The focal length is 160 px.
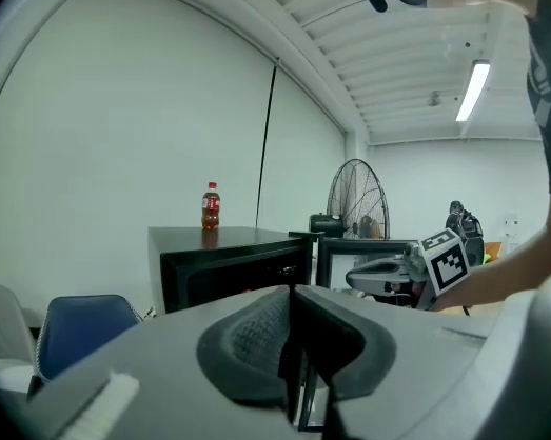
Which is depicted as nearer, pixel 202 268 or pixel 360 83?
pixel 202 268

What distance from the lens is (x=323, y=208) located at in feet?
6.33

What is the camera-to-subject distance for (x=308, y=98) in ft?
4.94

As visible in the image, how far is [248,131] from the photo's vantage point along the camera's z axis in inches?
40.71

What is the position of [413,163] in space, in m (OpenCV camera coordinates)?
(2.655, -1.068, 2.289)

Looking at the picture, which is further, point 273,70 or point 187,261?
point 273,70

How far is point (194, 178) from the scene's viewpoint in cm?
83.2

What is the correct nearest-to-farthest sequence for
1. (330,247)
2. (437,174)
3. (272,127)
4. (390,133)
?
(330,247), (272,127), (437,174), (390,133)

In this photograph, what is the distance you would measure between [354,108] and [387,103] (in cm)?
53.7

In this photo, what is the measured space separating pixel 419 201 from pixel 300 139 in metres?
2.60

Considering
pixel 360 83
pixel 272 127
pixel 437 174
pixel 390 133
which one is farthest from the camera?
pixel 390 133

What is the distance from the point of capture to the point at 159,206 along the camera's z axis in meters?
0.72

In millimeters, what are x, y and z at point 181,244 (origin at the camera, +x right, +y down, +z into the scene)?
(-158, 43, 252)

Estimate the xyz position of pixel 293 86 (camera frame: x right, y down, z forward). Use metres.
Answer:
(0.152, -1.366, 1.308)

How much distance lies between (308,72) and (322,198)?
1.44 meters

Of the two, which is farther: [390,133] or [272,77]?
[390,133]

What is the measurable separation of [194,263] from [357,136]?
295.9cm

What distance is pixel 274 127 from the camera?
1207mm

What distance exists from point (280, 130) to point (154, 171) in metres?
1.03

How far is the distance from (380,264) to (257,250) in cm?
23.5

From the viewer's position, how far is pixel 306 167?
5.182 feet

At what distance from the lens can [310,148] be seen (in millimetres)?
1610

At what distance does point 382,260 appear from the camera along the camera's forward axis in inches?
10.20
